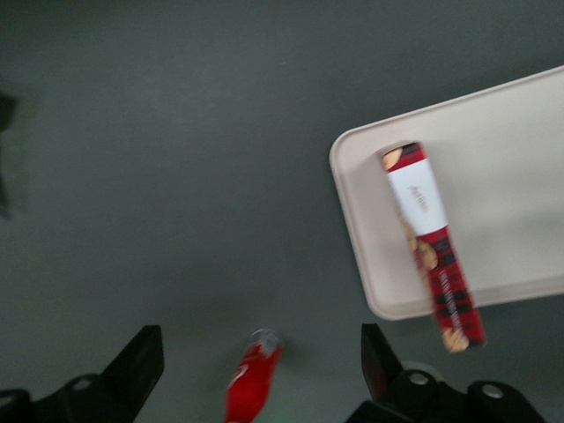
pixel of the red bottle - (251, 380)
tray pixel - (520, 142)
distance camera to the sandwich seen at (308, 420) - can't see any sandwich
